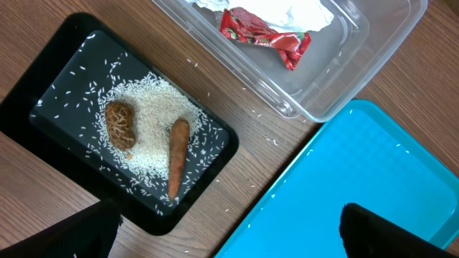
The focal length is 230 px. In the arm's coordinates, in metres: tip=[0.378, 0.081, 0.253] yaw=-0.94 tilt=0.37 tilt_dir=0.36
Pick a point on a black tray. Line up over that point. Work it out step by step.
Black tray: at (46, 135)
Where the gripper would land: (211, 135)
Gap right in the image ≈ -0.234 m
Gap up in the image ≈ 0.000 m
Image right, in the arm's axes = (cos(yaw), sin(yaw)) = (cos(-0.94), sin(-0.94)) = (0.590, -0.808)
Image up, in the arm's axes = (-sin(yaw), cos(yaw)) = (0.808, 0.590)
Move = gap right × image right + gap up × image up = -0.234 × (0.590, -0.808) + 0.000 × (0.808, 0.590) = (-0.138, 0.189) m
Target = tip + move = (0.378, 0.081) + (-0.138, 0.189) = (0.240, 0.270) m
Length of the move = √((-0.138)² + 0.189²) = 0.234 m
Already lined up (within 0.02 m)? 0.234 ≥ 0.02, so no
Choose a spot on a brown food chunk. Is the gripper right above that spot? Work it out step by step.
Brown food chunk: at (118, 110)
Where the gripper would land: (211, 135)
Gap right in the image ≈ -0.124 m
Gap up in the image ≈ 0.037 m
Image right, in the arm's axes = (cos(yaw), sin(yaw)) = (cos(-0.94), sin(-0.94)) = (0.590, -0.808)
Image up, in the arm's axes = (-sin(yaw), cos(yaw)) = (0.808, 0.590)
Move = gap right × image right + gap up × image up = -0.124 × (0.590, -0.808) + 0.037 × (0.808, 0.590) = (-0.043, 0.122) m
Target = tip + move = (0.378, 0.081) + (-0.043, 0.122) = (0.335, 0.203) m
Length of the move = √((-0.043)² + 0.122²) = 0.129 m
Lined up (within 0.02 m)? 0.129 ≥ 0.02, so no
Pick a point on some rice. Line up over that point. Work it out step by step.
Rice: at (160, 104)
Where the gripper would land: (211, 135)
Gap right in the image ≈ -0.074 m
Gap up in the image ≈ 0.046 m
Image right, in the arm's axes = (cos(yaw), sin(yaw)) = (cos(-0.94), sin(-0.94)) = (0.590, -0.808)
Image up, in the arm's axes = (-sin(yaw), cos(yaw)) = (0.808, 0.590)
Move = gap right × image right + gap up × image up = -0.074 × (0.590, -0.808) + 0.046 × (0.808, 0.590) = (-0.006, 0.087) m
Target = tip + move = (0.378, 0.081) + (-0.006, 0.087) = (0.372, 0.168) m
Length of the move = √((-0.006)² + 0.087²) = 0.087 m
Already lined up (within 0.02 m)? 0.087 ≥ 0.02, so no
